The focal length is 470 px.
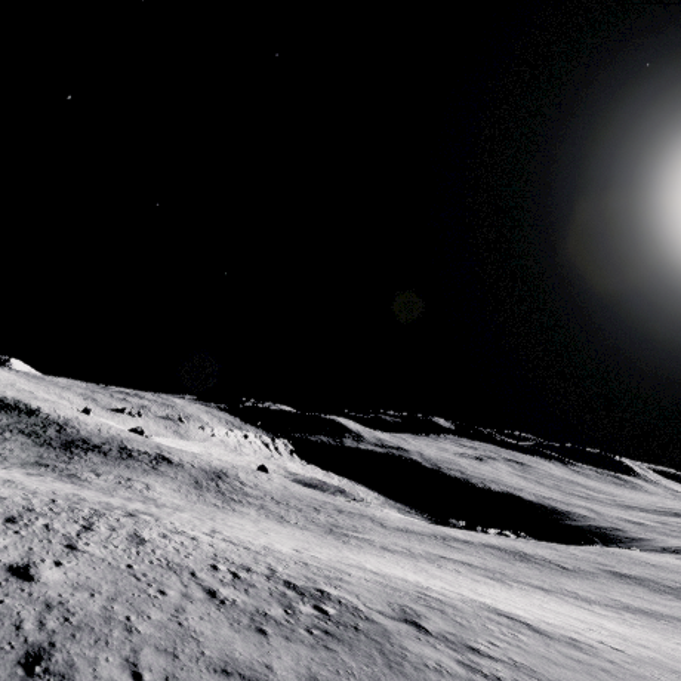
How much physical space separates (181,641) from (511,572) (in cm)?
3688

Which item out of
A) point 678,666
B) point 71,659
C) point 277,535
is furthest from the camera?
point 277,535

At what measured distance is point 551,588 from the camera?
3694 centimetres

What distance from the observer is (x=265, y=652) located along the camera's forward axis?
11.8 m

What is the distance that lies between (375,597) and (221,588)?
20.8ft

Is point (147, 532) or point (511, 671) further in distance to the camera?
point (147, 532)

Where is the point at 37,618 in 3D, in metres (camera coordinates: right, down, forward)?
(-7.29, 6.73, 11.05)

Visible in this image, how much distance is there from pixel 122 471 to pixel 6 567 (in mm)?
45568

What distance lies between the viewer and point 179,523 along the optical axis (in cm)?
2608

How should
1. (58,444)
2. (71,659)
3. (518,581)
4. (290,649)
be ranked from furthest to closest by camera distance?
1. (58,444)
2. (518,581)
3. (290,649)
4. (71,659)

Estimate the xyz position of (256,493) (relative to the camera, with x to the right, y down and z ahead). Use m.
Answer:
(-10.65, 19.49, 58.75)

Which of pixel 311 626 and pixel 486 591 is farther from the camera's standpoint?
pixel 486 591

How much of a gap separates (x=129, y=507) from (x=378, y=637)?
20.2 metres

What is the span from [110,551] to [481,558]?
124ft

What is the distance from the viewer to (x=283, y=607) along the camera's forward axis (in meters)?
15.1

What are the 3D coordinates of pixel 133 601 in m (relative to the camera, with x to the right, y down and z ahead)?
(-5.81, 7.38, 12.99)

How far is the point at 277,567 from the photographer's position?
64.9 ft

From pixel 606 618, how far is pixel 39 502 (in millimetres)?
31758

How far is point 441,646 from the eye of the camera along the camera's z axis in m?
14.9

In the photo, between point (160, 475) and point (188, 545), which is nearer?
point (188, 545)

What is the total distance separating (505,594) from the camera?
28873 mm

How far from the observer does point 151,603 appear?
43.1 ft

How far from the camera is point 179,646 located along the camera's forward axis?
1121 cm
